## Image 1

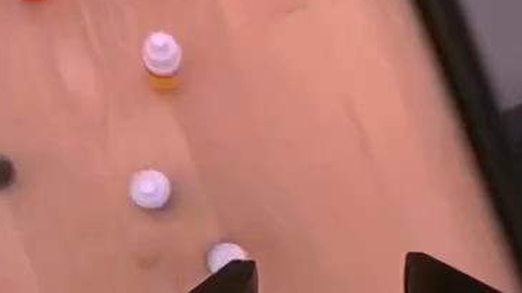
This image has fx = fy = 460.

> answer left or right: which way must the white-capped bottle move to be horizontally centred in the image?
Right.
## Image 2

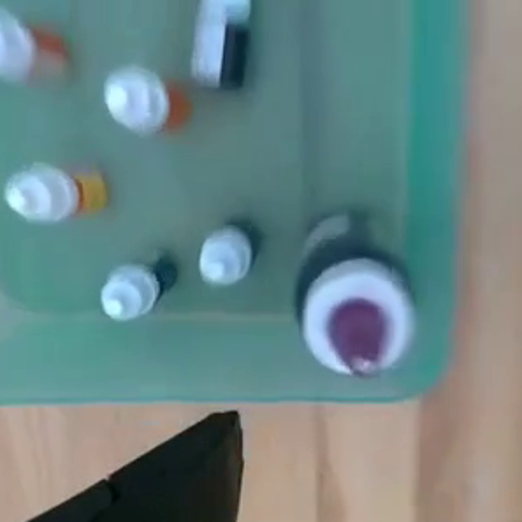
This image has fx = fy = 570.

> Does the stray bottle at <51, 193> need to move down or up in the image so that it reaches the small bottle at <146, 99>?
Up.
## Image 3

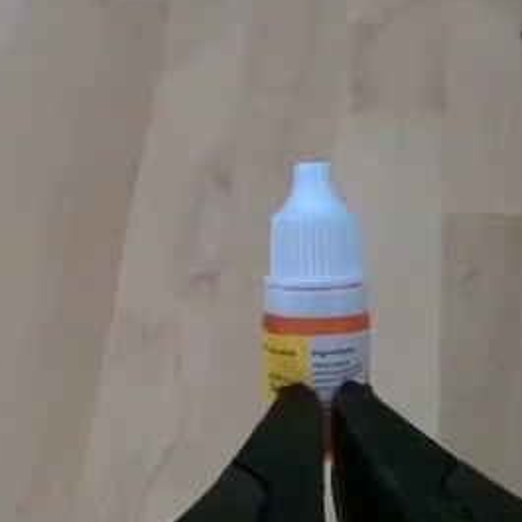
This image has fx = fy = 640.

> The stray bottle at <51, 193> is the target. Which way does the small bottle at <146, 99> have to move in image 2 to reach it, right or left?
Left.
